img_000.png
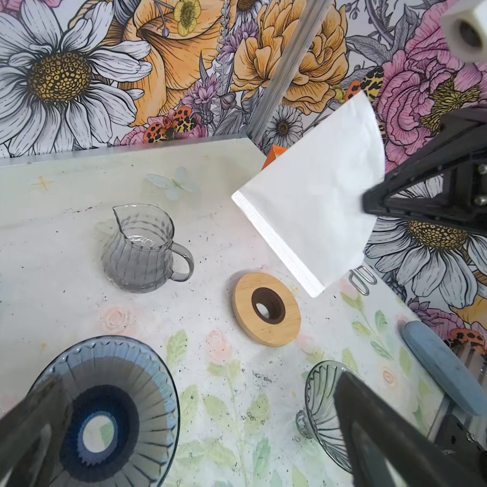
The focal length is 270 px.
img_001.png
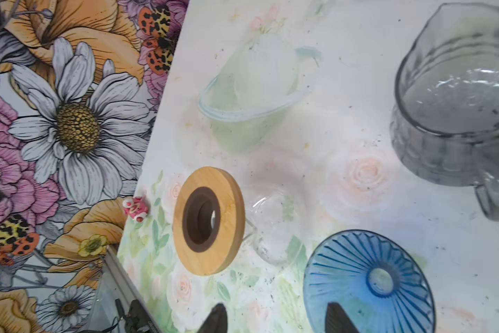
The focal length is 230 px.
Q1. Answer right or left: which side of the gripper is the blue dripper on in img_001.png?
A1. right

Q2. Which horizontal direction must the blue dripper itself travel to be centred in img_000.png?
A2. right

